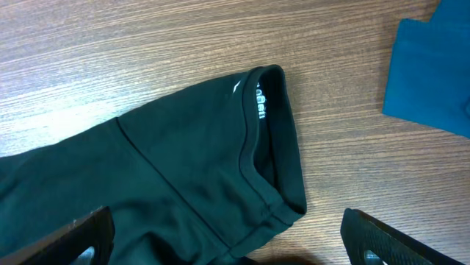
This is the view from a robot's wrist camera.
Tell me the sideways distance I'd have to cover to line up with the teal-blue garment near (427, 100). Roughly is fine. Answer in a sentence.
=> To line the gripper up with the teal-blue garment near (427, 100), it needs to move 16 cm to the right.
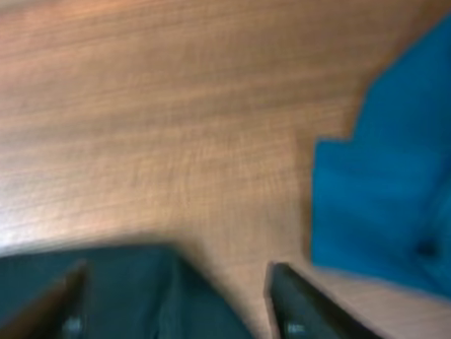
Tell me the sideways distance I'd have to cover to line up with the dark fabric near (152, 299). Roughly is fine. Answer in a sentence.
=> To line the gripper up with the dark fabric near (152, 299), it needs to move 2 cm to the left.
